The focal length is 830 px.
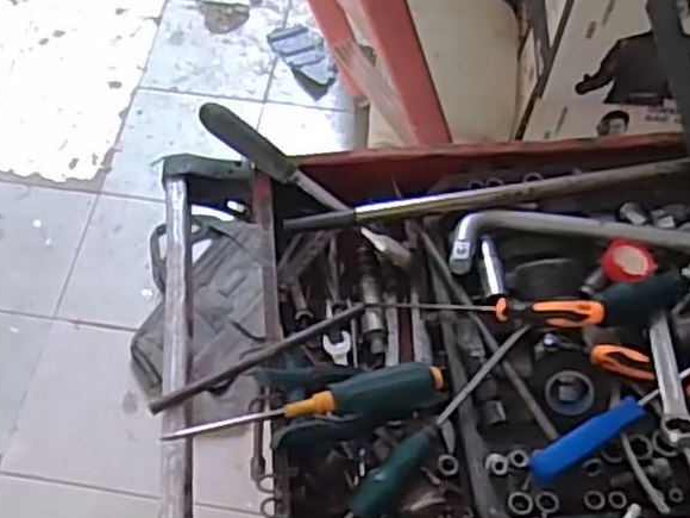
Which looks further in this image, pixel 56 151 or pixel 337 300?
pixel 56 151

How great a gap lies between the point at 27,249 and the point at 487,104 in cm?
97.6

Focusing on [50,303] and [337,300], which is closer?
[337,300]

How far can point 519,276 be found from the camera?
2.444 ft

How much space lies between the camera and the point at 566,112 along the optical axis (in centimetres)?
153.8

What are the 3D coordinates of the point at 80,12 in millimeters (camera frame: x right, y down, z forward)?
(-657, -612, 2033)

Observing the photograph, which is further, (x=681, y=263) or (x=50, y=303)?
(x=50, y=303)

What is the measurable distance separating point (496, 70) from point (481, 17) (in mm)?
145

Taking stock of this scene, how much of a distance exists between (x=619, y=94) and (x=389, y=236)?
2.758 feet

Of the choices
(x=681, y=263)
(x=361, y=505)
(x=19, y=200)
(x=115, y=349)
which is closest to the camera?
(x=361, y=505)

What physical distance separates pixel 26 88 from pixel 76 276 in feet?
1.78

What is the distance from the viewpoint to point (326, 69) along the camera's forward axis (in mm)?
1909

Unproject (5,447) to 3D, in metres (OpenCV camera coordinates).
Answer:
(-0.620, 0.343, 1.485)

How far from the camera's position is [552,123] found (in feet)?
5.13

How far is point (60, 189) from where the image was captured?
5.761ft

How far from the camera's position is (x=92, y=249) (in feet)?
5.49

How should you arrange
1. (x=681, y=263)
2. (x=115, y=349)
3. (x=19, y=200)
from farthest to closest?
(x=19, y=200)
(x=115, y=349)
(x=681, y=263)

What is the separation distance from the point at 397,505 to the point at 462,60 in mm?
1172

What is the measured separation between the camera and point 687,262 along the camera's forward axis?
0.75 metres

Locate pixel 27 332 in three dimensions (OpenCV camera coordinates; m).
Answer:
(-0.620, 0.144, 1.594)

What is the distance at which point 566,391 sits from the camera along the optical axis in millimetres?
709

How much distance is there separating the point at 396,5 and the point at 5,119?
117.2 cm

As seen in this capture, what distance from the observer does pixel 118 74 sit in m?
1.91
